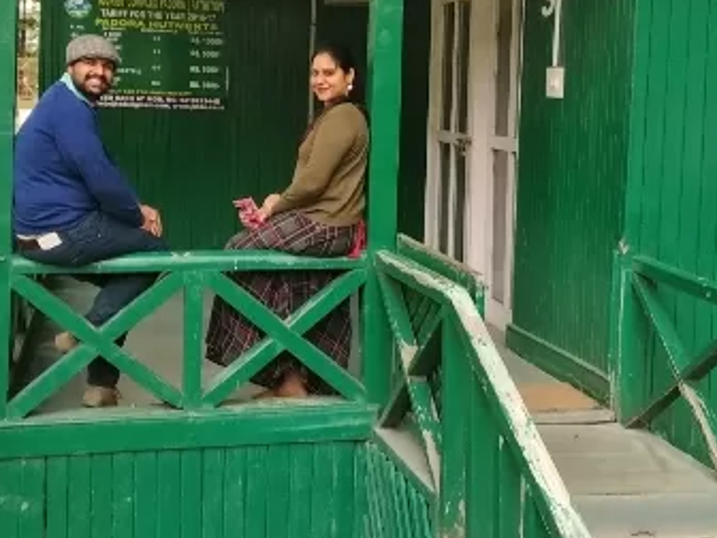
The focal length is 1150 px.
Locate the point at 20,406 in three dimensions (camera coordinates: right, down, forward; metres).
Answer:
(-1.20, 0.48, 4.16)

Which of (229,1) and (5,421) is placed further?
(229,1)

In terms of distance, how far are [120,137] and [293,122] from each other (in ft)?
4.07

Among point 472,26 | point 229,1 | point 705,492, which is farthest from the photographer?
point 229,1

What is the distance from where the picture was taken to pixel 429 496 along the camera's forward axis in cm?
375

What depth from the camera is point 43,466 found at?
4.24m

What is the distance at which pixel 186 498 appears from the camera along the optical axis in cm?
439

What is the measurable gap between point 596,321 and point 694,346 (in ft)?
1.34

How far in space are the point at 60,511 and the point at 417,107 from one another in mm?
4096

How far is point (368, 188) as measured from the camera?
4370 millimetres

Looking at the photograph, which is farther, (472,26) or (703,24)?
(472,26)

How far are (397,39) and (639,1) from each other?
100 cm

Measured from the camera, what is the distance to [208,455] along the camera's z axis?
4366 mm

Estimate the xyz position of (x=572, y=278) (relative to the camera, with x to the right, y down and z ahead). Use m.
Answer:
(0.94, 0.04, 5.09)

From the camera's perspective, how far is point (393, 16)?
4.21 m

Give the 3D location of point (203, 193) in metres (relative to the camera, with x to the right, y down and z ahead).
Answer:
(-1.11, -0.55, 8.28)

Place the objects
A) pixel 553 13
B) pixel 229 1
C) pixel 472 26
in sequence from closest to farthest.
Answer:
pixel 553 13
pixel 472 26
pixel 229 1

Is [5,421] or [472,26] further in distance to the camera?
[472,26]

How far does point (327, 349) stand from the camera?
4.65 metres

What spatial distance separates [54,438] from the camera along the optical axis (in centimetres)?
422

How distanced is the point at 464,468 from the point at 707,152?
6.02ft

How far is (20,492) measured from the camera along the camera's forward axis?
423 centimetres

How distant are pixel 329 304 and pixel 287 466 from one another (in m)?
0.64
